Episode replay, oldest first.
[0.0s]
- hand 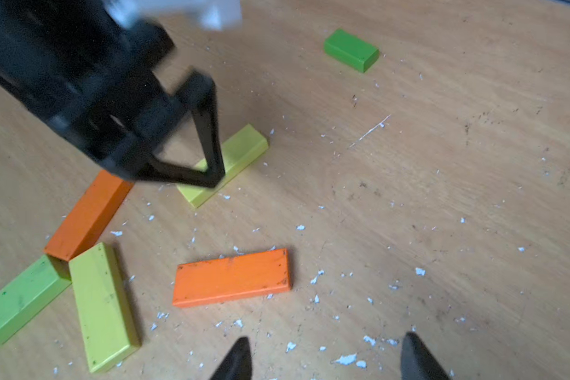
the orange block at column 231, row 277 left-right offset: 7 cm to the left
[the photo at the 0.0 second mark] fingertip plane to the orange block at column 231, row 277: 12 cm
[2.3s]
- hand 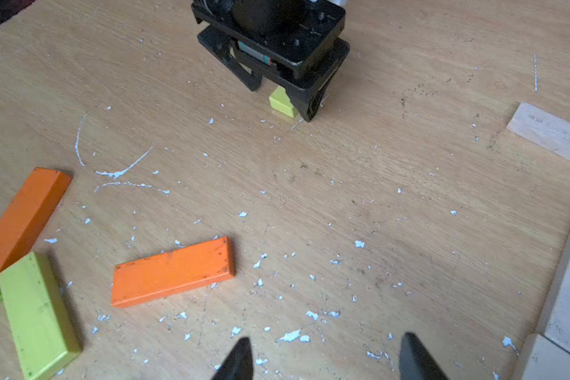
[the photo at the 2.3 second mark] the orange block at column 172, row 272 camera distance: 24 cm
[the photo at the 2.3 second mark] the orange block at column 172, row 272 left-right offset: 11 cm to the left
